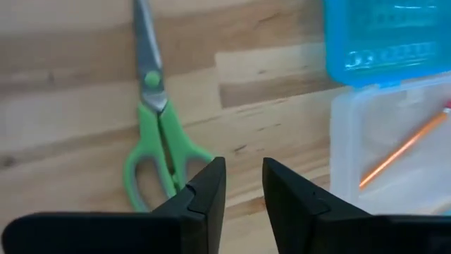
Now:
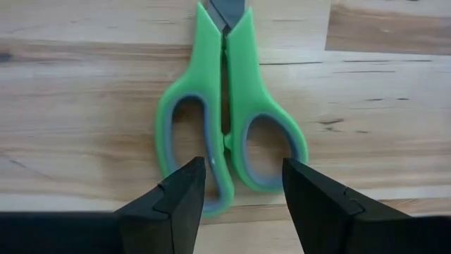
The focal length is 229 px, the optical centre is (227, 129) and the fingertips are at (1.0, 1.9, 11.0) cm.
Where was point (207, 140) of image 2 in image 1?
[161, 181]
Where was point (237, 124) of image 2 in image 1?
[178, 166]
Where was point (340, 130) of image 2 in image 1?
[245, 152]
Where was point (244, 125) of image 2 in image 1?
[183, 166]
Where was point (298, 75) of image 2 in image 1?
[209, 127]
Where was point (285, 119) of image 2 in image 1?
[207, 156]
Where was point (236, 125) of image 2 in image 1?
[178, 167]
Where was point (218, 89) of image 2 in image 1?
[161, 149]
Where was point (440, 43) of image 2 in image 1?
[286, 90]
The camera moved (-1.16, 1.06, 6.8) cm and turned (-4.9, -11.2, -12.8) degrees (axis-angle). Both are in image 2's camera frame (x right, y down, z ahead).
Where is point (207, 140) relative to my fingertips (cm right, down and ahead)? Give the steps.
Match in image 1: (161, 181)
Lens distortion: small
With the camera's turn undone = (161, 181) rotated by (4.9, 11.2, 12.8) degrees = (201, 149)
Disparity in y = 149 − 140 = 9 px, too small to triangulate
Depth ≈ 11.1 cm
Right of the camera = (x − centre x) × depth ÷ focal length = (207 − 227) × 11.1 ÷ 229 = -1.0 cm
Down from the camera = (y − centre y) × depth ÷ focal length = (140 − 129) × 11.1 ÷ 229 = 0.5 cm
Offset = (right, down, depth) − fingertips = (-1.0, 0.5, 11.1) − (1.0, 1.9, 11.0) = (-2.0, -1.4, 0.1) cm
If I closed now, would that point be between the fingertips? maybe
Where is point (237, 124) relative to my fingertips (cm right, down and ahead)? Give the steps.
Match in image 1: (178, 166)
Lens distortion: small, but the parallax is too slight for a reliable depth
Depth ≈ 10.9 cm
Right of the camera = (x − centre x) × depth ÷ focal length = (237 − 227) × 10.9 ÷ 229 = 0.5 cm
Down from the camera = (y − centre y) × depth ÷ focal length = (124 − 129) × 10.9 ÷ 229 = -0.2 cm
Offset = (right, down, depth) − fingertips = (0.5, -0.2, 10.9) − (1.0, 1.9, 11.0) = (-0.5, -2.1, -0.1) cm
If I closed now, would that point be between the fingertips? no
